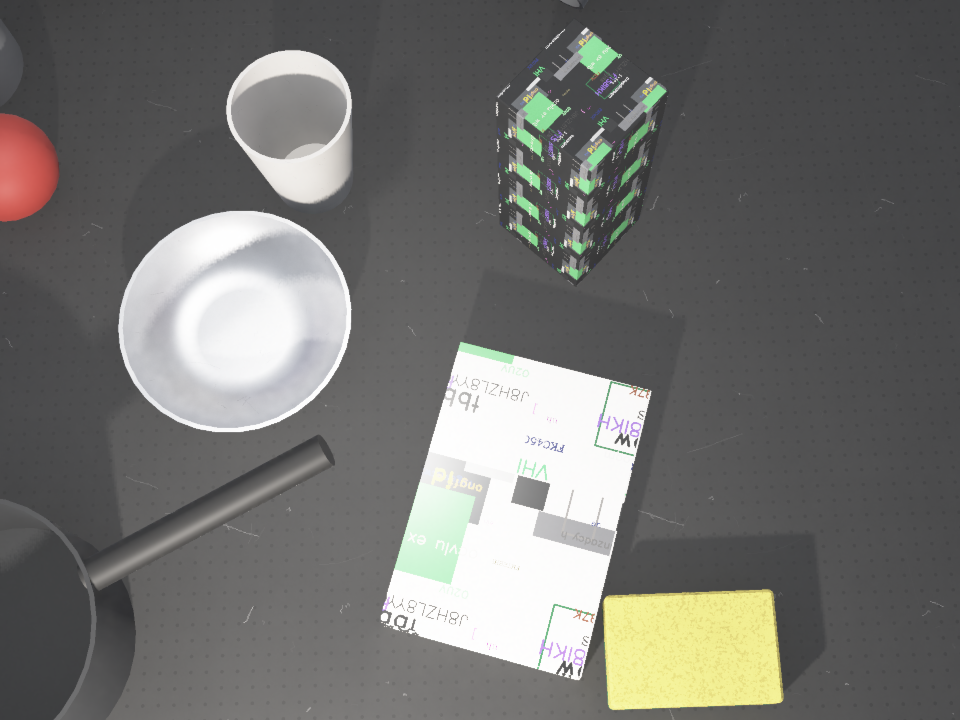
Estimate how far from the lens the book near <517, 510> is. [cm]

86.9 cm

I'd like the distance from the camera to the cup near <294, 125>. [cm]

95.5 cm

Using depth, how far is the sponge near <691, 649> from pixel <410, 549>? [cm]

19.5 cm

For this photo, is the box near <576, 149> or pixel <298, 397> closer to the camera?

the box near <576, 149>

What's the camera depth reading for pixel <868, 458>? [cm]

90.5 cm

Depth to pixel <573, 622>, please. [cm]

84.7 cm

How far off is the sponge near <691, 649> from whoever took this picture? [cm]

84.1 cm

